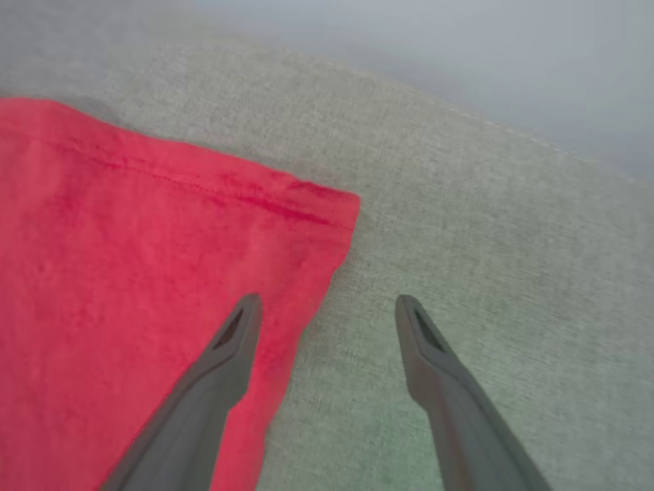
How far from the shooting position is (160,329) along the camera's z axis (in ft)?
0.53

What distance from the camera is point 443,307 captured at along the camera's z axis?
0.17m

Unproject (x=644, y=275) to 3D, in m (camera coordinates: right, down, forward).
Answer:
(0.166, 0.016, 0.173)

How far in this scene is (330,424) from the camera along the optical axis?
15.3 cm

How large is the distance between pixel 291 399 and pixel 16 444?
0.13 m

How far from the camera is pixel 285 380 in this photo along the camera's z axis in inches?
6.21

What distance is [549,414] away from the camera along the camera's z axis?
164mm

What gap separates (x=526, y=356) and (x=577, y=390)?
0.03m

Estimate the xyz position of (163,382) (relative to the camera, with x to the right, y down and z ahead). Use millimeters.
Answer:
(-76, 64, 155)

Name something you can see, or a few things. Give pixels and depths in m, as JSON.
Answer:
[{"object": "grey table", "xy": [501, 239], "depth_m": 0.180}]

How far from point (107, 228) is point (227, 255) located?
65mm

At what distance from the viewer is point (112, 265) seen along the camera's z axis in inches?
6.70

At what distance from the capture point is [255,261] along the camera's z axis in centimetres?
16.8

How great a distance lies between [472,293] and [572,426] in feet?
0.27

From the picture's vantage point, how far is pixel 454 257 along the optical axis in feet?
0.58
